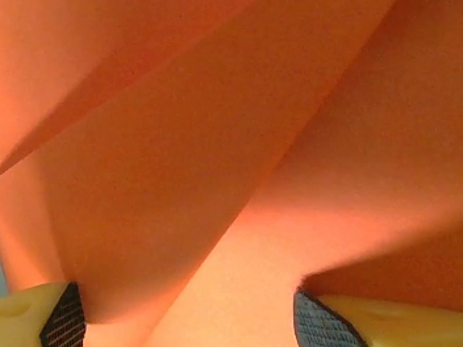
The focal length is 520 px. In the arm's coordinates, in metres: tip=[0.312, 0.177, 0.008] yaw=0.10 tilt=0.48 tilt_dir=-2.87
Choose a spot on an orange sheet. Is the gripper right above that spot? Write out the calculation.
Orange sheet: at (219, 111)
Where the gripper would land: (213, 288)
Error right in the image ≈ 0.002 m
Error up in the image ≈ 0.040 m
Image right, in the arm's axes = (cos(yaw), sin(yaw)) = (cos(0.10), sin(0.10)) = (0.995, 0.100)
Image up, in the arm's axes = (-sin(yaw), cos(yaw)) = (-0.100, 0.995)
Move = error right × image right + error up × image up = 0.002 × (0.995, 0.100) + 0.040 × (-0.100, 0.995) = (-0.002, 0.040) m
New position = tip + move = (0.312, 0.177) + (-0.002, 0.040) = (0.310, 0.217) m
Length of the move = √((-0.002)² + 0.040²) = 0.040 m
Lined up (within 0.02 m)? 0.040 ≥ 0.02, so no
